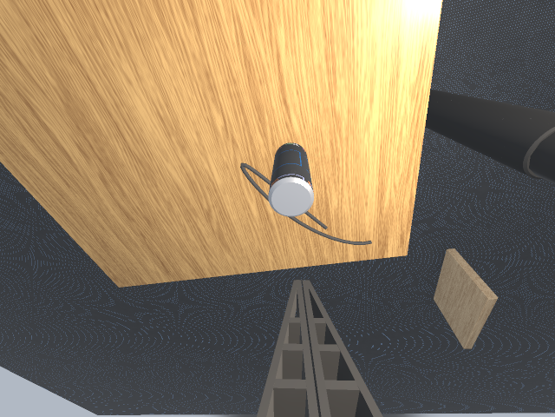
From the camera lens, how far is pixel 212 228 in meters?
0.46

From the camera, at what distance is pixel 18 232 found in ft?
5.22

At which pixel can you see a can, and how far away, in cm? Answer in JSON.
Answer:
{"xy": [290, 182], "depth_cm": 23.9}

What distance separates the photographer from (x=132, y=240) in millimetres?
484

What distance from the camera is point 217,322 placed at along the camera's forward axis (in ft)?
7.00

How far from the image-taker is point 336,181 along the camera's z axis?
1.253 feet

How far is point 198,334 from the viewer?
2.28 meters

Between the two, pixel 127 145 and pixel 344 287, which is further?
pixel 344 287

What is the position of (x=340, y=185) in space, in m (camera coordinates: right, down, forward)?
(0.111, -0.040, 0.386)

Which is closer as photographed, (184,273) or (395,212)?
(395,212)

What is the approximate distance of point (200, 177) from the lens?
391mm

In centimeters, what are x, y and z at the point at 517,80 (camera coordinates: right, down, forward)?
(103.2, -55.0, 94.5)

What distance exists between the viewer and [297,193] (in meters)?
0.25

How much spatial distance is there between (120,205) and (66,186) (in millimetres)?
97

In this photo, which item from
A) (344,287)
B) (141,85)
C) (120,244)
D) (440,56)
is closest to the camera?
(141,85)

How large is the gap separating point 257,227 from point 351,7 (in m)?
0.36

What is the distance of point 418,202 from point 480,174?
1.063 feet

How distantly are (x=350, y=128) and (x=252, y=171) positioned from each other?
16.9cm
